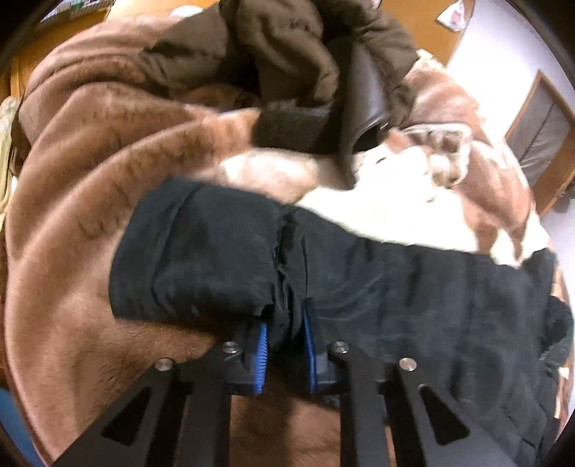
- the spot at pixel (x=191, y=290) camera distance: 0.086 m.
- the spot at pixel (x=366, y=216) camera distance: 0.184 m.
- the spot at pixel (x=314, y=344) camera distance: 0.077 m.
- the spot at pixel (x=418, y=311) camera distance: 0.122 m.
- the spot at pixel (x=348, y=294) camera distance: 0.118 m.
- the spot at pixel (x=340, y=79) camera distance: 0.176 m.
